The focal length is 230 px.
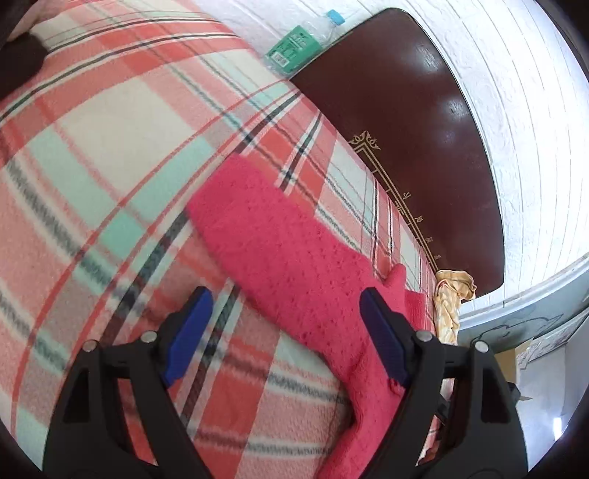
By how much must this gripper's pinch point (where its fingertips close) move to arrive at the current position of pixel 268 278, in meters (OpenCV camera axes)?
(-0.012, -0.012, 0.004)

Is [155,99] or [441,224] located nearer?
[155,99]

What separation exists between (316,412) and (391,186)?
1.318 ft

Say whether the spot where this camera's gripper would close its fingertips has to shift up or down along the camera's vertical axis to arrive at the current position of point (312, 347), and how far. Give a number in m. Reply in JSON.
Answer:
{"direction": "down", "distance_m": 0.036}

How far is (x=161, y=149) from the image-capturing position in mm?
108

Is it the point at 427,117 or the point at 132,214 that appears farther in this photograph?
the point at 427,117

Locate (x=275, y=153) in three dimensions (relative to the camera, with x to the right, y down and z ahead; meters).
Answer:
(-0.012, -0.074, 0.184)

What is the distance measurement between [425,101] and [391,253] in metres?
0.258

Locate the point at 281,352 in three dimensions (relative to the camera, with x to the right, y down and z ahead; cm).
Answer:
(-0.5, 6.5, 12.1)

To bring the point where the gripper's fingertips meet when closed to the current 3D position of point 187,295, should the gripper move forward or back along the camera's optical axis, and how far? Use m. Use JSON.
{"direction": "back", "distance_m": 0.035}

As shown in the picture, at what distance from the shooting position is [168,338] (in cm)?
6.8

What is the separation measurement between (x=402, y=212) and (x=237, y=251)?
417mm

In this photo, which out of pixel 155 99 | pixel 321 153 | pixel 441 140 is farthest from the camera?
pixel 441 140

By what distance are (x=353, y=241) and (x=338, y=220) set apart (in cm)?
2.9

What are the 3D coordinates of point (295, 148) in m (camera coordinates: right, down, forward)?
(0.006, -0.090, 0.209)

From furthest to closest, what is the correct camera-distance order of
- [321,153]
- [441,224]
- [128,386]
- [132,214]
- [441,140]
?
[441,224] → [441,140] → [321,153] → [132,214] → [128,386]

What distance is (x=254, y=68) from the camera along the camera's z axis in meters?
0.220

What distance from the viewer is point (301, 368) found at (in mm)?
126

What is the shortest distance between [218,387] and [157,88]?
19.0cm

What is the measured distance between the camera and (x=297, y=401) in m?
0.114

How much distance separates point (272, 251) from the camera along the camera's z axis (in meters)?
0.144

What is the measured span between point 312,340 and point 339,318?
33mm

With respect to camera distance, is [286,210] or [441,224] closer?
[286,210]

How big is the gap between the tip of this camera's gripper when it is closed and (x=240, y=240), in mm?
45

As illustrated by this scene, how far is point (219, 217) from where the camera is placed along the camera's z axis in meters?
0.124

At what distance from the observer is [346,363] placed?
0.150 meters

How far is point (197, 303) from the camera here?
8.9 cm
